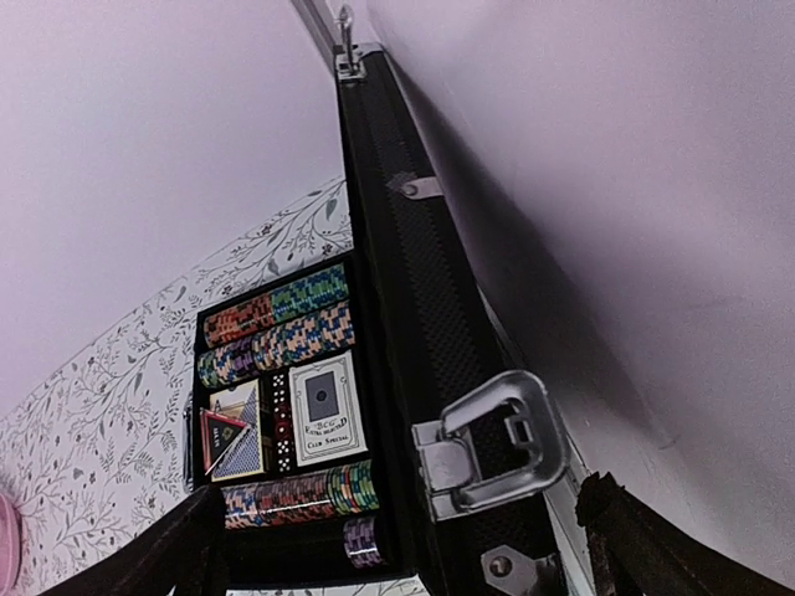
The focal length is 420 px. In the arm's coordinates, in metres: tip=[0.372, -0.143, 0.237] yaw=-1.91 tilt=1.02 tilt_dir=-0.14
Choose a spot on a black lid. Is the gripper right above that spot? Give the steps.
Black lid: at (416, 279)
Spot straight below the gripper: (412, 512)
Offset right in the picture ~ 0.004 m
Offset up in the picture ~ 0.071 m
Picture right, in the arm's axes = (cos(yaw), sin(yaw)) = (cos(-1.91), sin(-1.91)) = (-0.333, -0.943)
Picture up, in the arm's axes = (-sin(yaw), cos(yaw)) = (0.943, -0.333)
Move = offset right * picture right + offset up * picture up = 0.004 * (-0.333, -0.943) + 0.071 * (0.943, -0.333) = (0.066, -0.027) m
Goal = tip + move = (0.372, -0.143) + (0.066, -0.027) = (0.438, -0.170) m
Length of the move = sqrt(0.066**2 + (-0.027)**2) = 0.071 m
Lined up (within 0.02 m)? 0.071 >= 0.02, so no
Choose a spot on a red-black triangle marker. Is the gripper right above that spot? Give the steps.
Red-black triangle marker: at (214, 437)
Spot straight below the gripper: (412, 512)
Offset right in the picture ~ -0.253 m
Offset up in the picture ~ 0.072 m
Picture right, in the arm's axes = (cos(yaw), sin(yaw)) = (cos(-1.91), sin(-1.91)) = (-0.333, -0.943)
Picture up, in the arm's axes = (-sin(yaw), cos(yaw)) = (0.943, -0.333)
Move = offset right * picture right + offset up * picture up = -0.253 * (-0.333, -0.943) + 0.072 * (0.943, -0.333) = (0.152, 0.215) m
Goal = tip + move = (0.372, -0.143) + (0.152, 0.215) = (0.524, 0.072) m
Length of the move = sqrt(0.152**2 + 0.215**2) = 0.263 m
Lined up (within 0.02 m)? 0.263 >= 0.02, so no
